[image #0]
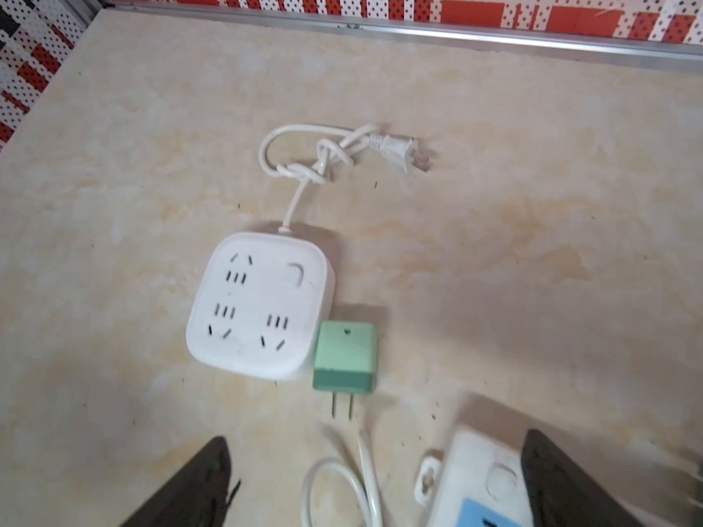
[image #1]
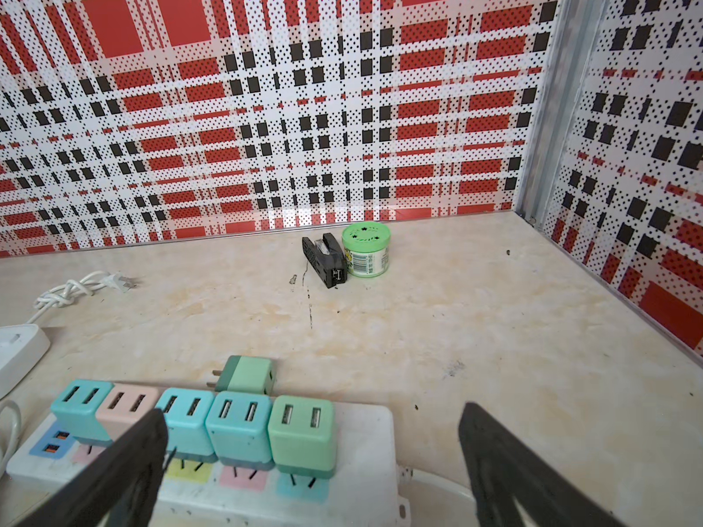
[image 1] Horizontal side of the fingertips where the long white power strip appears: left
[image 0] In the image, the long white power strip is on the right.
